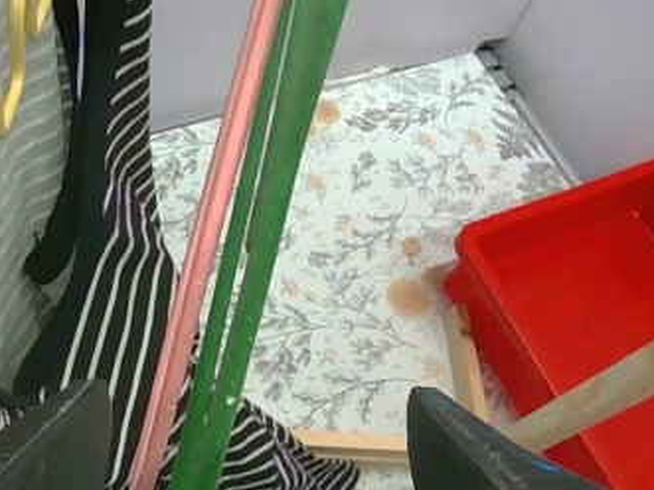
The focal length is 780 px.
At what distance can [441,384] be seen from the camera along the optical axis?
0.658 meters

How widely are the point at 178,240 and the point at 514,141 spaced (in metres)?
0.384

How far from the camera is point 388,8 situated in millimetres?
769

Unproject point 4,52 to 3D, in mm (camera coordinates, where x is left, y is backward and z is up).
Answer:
(98, -234, 59)

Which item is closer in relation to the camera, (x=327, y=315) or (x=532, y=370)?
(x=532, y=370)

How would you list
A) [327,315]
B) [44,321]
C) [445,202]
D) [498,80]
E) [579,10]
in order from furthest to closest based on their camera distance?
1. [498,80]
2. [579,10]
3. [445,202]
4. [327,315]
5. [44,321]

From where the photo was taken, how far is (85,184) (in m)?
0.319

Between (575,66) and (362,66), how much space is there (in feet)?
0.763

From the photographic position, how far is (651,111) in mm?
805

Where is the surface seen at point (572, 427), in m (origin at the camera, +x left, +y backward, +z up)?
(-0.160, -0.514, -0.121)

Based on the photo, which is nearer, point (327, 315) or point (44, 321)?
point (44, 321)

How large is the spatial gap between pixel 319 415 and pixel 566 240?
32.2 cm

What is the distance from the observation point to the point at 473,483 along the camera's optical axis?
0.348 feet

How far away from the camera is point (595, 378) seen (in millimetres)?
491

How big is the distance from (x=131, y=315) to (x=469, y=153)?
1.811 ft

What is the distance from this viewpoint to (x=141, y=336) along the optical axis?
1.054 ft

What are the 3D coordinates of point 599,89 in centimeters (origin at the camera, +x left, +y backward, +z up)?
(-28.4, -84.9, 16.1)

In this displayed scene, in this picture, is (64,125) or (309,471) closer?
(64,125)

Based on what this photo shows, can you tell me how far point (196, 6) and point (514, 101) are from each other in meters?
0.415

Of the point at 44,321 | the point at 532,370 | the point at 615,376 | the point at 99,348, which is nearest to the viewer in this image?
the point at 99,348

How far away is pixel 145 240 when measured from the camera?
0.342 meters

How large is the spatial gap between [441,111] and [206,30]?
0.280 meters

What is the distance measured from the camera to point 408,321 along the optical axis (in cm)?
68.1
